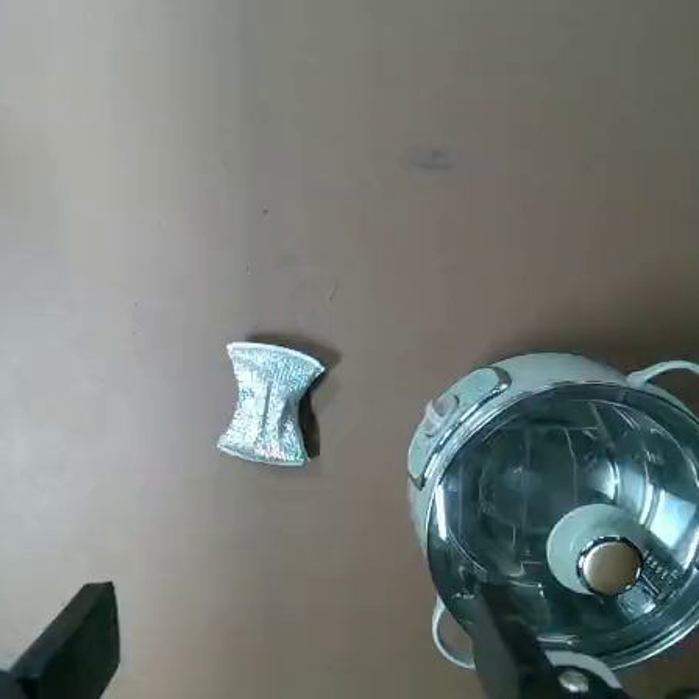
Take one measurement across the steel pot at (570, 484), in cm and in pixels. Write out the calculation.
Real size ≈ 24.5 cm
Edges: (574, 356), (574, 651)
Size in the image = 651 − 356 = 295 px
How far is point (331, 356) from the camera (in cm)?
58.8
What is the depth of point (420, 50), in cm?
53.6
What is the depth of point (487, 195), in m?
0.555
